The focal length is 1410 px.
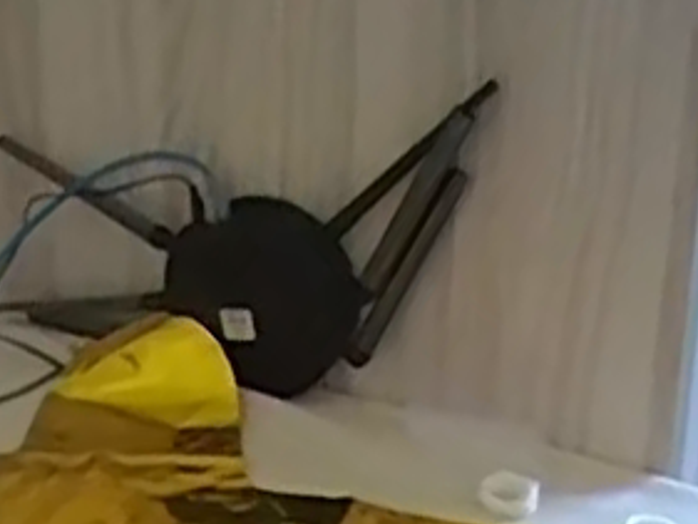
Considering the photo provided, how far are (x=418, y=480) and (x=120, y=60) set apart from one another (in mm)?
307

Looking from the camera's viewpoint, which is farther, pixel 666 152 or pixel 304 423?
pixel 304 423

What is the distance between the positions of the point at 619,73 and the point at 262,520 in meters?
0.290

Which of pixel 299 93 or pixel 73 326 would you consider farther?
pixel 73 326

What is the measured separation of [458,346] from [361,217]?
90mm

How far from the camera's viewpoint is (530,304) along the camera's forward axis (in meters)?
0.767

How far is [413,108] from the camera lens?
30.02 inches

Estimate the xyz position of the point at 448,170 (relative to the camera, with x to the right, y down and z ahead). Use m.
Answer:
(0.053, -0.049, 0.754)

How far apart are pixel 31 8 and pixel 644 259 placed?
15.73 inches

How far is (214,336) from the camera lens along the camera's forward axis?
2.748 ft

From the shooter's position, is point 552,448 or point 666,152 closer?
point 666,152

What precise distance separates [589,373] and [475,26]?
0.655 ft

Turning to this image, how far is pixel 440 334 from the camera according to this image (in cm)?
79.2

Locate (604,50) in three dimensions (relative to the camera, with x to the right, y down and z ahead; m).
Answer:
(0.126, -0.104, 0.687)

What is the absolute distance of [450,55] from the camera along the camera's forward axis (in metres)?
0.734

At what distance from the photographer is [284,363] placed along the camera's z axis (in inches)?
32.54

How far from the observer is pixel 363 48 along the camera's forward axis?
0.763 metres

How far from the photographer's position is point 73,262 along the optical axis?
34.76 inches

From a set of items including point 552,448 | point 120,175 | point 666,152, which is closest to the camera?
point 666,152

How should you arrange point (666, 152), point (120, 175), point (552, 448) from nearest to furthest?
1. point (666, 152)
2. point (552, 448)
3. point (120, 175)

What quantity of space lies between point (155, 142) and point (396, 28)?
7.36 inches

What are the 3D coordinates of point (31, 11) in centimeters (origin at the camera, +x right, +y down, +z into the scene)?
(-19.1, -15.1, 86.2)

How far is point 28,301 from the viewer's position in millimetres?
920
